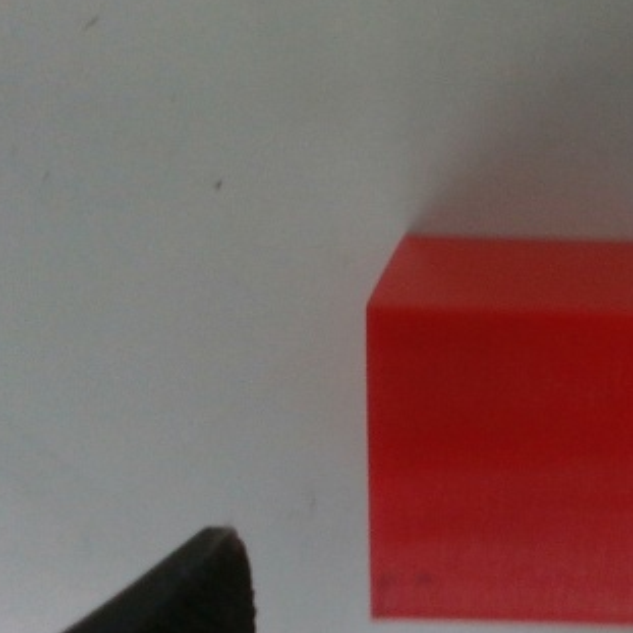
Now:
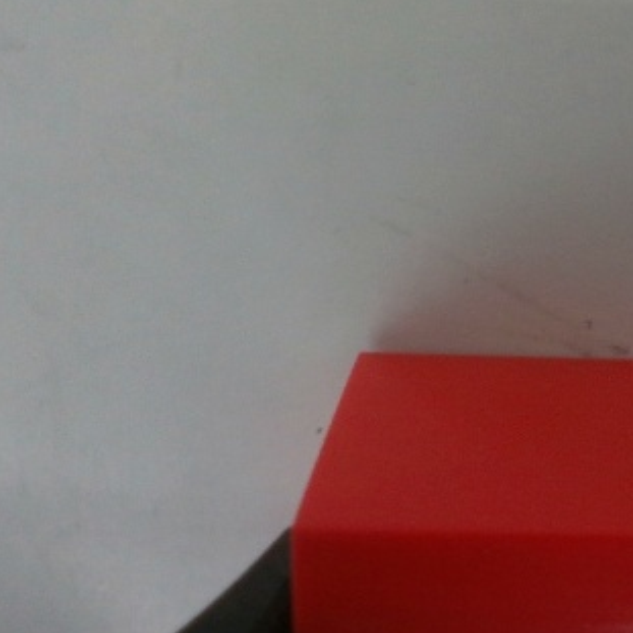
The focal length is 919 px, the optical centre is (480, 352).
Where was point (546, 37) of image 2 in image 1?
out of view
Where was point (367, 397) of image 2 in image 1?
moved
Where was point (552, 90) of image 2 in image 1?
out of view
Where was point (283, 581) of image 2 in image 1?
on the gripper
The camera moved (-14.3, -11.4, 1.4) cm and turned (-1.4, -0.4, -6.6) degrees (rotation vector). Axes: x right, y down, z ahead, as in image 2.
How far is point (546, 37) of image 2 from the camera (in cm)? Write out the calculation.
In image 1: out of view, so can't triangulate
Depth by eye ≈ 12.5 cm
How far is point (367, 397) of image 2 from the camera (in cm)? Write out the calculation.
In image 1: it moved, so can't triangulate
Depth by eye ≈ 12.2 cm
